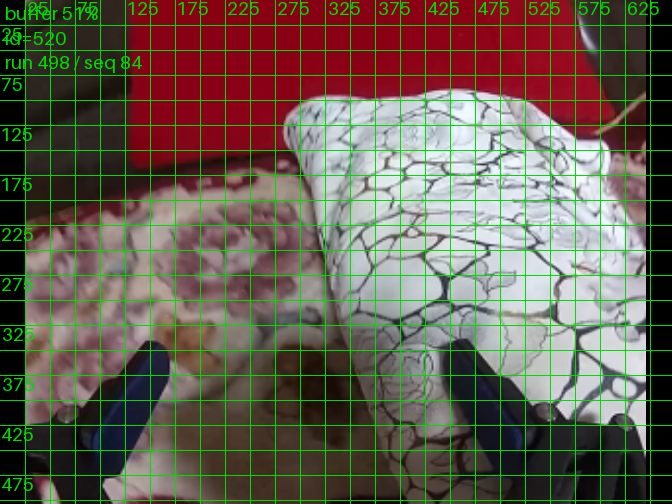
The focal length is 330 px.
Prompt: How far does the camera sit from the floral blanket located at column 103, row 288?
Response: 0.230 m.

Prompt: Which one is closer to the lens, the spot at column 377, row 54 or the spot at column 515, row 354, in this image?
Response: The spot at column 515, row 354.

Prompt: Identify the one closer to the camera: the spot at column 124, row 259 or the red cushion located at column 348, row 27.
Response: The spot at column 124, row 259.

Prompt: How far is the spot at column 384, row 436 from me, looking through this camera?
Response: 0.107 m.

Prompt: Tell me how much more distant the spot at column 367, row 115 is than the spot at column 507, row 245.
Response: 0.103 m.

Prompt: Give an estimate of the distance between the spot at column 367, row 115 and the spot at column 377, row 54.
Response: 0.256 m.

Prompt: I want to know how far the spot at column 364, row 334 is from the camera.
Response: 0.127 m.

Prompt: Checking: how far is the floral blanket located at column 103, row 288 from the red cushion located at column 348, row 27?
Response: 0.453 m.

